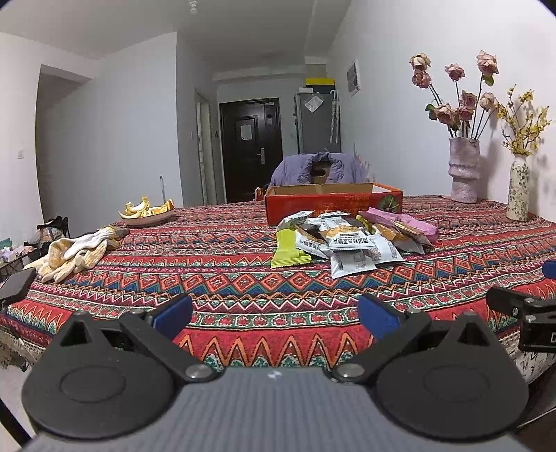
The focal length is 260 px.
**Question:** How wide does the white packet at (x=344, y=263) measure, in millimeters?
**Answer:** 31 mm

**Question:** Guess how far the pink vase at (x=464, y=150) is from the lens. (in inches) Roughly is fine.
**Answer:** 28 in

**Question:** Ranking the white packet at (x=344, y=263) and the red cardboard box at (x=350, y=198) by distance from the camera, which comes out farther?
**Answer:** the red cardboard box

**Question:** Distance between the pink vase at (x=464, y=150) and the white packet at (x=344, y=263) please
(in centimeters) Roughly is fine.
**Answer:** 76 cm

